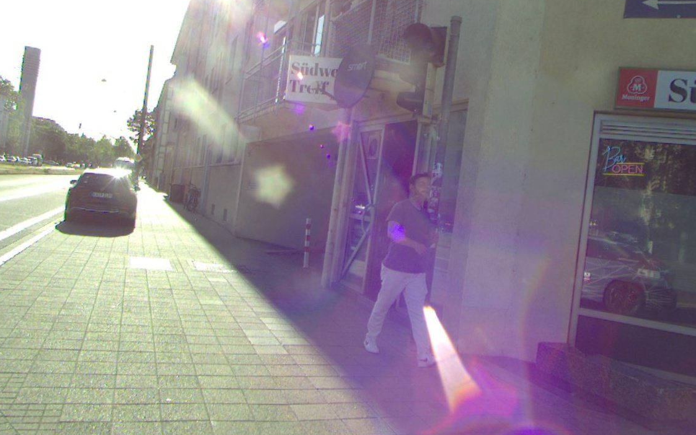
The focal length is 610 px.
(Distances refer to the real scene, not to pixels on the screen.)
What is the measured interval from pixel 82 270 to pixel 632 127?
7.49 meters

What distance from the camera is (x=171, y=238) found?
15296mm

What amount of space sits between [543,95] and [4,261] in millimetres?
7643

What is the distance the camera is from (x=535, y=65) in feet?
21.6

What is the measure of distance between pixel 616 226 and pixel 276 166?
12444 mm

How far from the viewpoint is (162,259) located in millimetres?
11236

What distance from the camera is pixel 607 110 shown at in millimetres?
6332

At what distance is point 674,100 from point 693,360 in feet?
7.98

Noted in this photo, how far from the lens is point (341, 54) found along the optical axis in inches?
354

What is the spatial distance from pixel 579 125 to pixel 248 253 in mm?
8823

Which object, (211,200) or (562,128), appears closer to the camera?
(562,128)

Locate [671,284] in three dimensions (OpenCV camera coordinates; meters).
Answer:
(3.22, 0.63, 6.15)

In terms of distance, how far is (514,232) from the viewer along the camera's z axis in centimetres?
663

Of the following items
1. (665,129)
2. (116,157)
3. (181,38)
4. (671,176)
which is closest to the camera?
(665,129)

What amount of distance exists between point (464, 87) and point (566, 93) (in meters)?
1.07

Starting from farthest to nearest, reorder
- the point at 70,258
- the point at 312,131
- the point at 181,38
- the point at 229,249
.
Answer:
the point at 181,38 → the point at 229,249 → the point at 312,131 → the point at 70,258

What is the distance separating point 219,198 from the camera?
2147cm

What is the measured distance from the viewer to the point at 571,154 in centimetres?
647

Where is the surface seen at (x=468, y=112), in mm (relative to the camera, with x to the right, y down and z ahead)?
(1308, -1106, 6646)

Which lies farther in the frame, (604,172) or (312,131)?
(312,131)

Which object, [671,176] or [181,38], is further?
[181,38]

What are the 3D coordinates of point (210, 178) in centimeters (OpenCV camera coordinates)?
(-563, -153, 2480)

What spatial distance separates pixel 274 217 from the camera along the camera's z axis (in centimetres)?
1777
